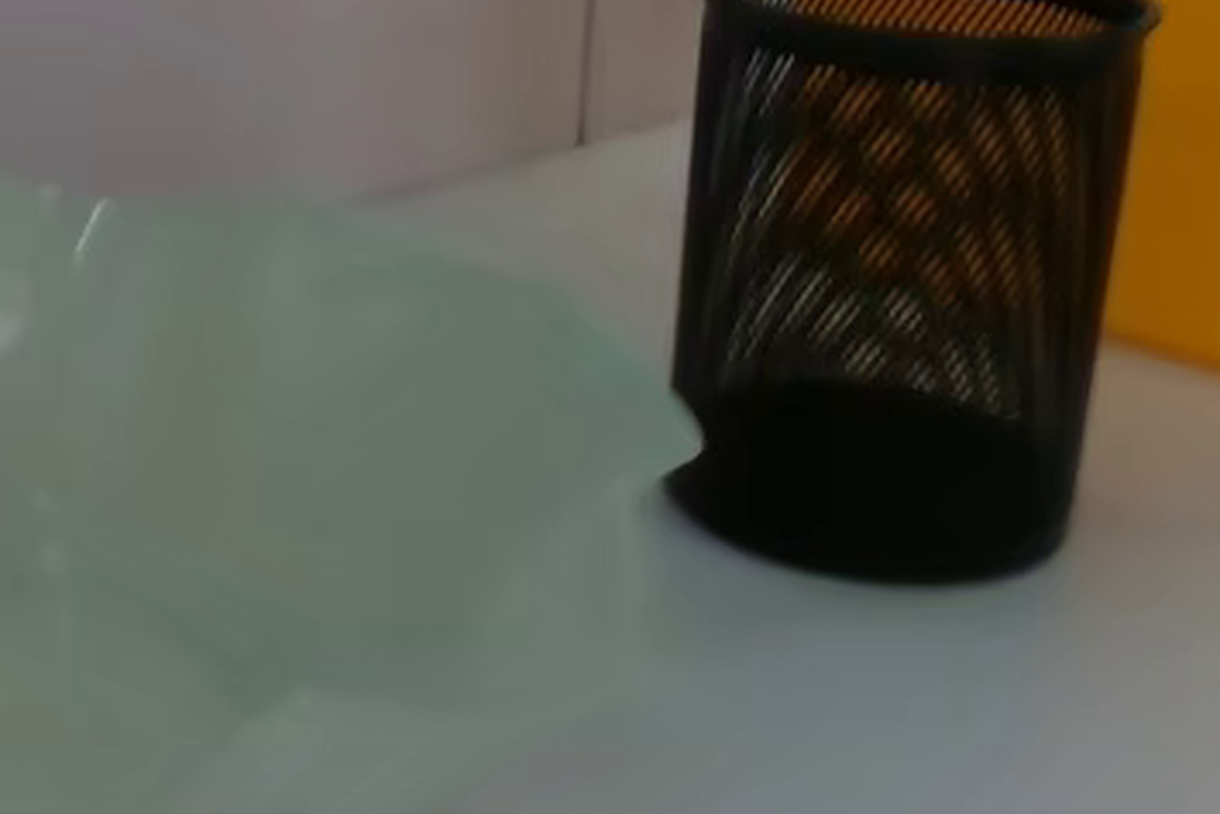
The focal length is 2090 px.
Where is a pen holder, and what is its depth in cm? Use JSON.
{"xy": [908, 252], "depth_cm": 36.0}
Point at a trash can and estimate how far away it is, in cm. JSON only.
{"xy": [891, 424], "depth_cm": 37.0}
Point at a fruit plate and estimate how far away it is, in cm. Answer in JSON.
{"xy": [462, 424], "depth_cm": 36.3}
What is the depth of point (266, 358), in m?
0.38
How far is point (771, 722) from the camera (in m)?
0.33
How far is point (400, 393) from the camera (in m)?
0.37
